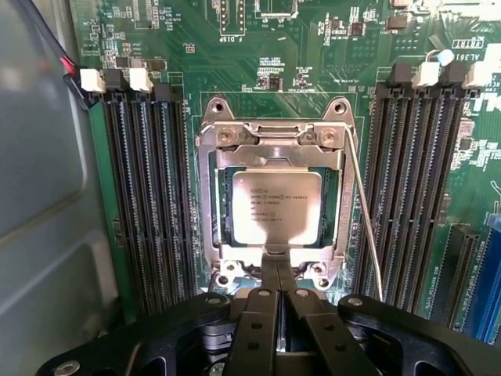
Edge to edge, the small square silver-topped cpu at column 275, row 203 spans 0.043 metres.
